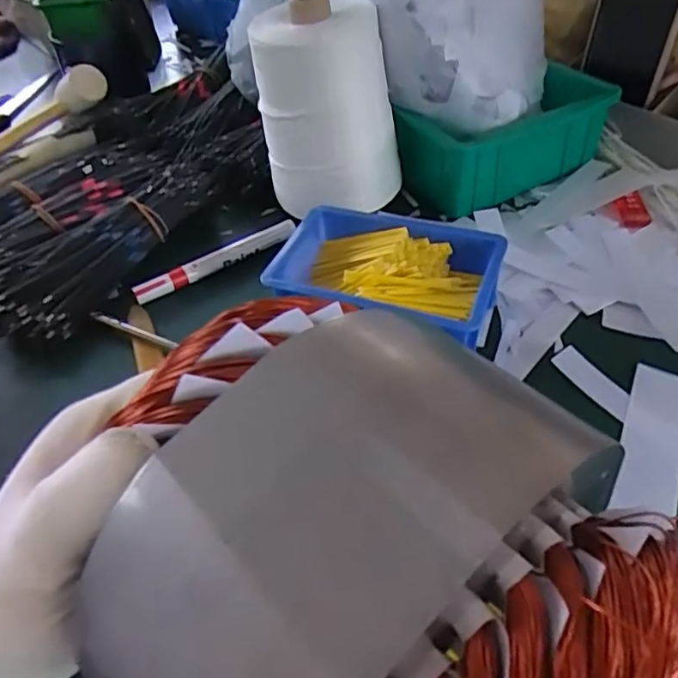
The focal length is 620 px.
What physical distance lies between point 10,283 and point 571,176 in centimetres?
47.1

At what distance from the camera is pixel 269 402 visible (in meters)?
0.17

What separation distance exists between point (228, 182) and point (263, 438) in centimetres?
43.6

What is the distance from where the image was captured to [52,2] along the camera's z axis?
0.68 metres

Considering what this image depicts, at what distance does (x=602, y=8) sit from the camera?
530mm

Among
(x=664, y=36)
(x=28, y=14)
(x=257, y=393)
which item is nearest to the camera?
(x=257, y=393)

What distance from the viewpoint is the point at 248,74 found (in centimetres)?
65.4

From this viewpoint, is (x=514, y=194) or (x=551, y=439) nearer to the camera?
(x=551, y=439)

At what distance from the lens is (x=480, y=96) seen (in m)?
0.48

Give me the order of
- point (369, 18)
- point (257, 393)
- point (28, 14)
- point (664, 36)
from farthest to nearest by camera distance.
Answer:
point (28, 14) → point (664, 36) → point (369, 18) → point (257, 393)

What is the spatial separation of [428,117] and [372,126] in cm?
4.6

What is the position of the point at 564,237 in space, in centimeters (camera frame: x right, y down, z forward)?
(17.7, -8.0, 48.4)

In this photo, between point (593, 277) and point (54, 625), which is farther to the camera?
point (593, 277)

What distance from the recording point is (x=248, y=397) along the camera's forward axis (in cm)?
16.3

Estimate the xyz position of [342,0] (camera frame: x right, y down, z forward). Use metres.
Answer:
(0.003, -0.263, 0.467)

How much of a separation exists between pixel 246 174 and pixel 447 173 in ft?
0.60

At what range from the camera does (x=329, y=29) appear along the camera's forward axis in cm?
43.8

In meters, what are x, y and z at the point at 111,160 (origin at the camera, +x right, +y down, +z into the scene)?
(-0.218, -0.172, 0.582)

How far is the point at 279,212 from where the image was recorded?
540 mm

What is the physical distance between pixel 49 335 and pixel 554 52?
1.837 ft

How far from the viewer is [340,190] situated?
503 millimetres

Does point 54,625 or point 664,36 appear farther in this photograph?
point 664,36

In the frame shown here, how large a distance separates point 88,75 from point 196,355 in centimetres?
61.3
